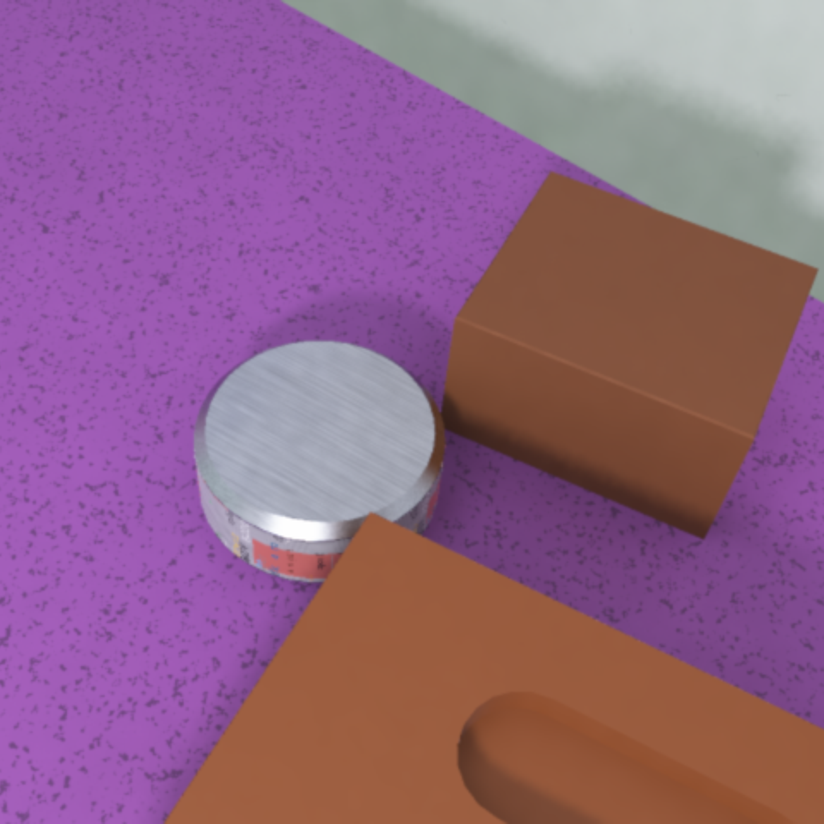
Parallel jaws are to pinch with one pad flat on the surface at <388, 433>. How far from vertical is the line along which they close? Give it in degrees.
0 degrees
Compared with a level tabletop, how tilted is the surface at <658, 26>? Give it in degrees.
90 degrees
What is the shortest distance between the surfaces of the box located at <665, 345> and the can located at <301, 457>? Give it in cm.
0.9 cm
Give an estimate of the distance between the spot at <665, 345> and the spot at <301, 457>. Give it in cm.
12.7 cm
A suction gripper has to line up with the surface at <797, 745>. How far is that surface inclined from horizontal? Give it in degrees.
0 degrees
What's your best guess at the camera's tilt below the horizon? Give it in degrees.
51 degrees
